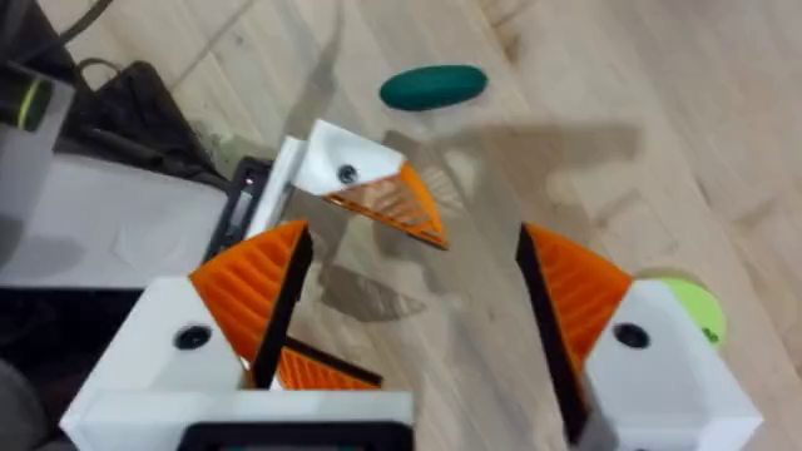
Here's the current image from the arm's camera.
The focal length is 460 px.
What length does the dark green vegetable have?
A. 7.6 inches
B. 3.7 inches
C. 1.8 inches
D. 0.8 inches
B. 3.7 inches
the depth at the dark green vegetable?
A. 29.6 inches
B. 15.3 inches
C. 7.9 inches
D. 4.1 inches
B. 15.3 inches
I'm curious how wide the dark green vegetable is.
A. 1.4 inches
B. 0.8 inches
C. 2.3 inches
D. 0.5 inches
A. 1.4 inches
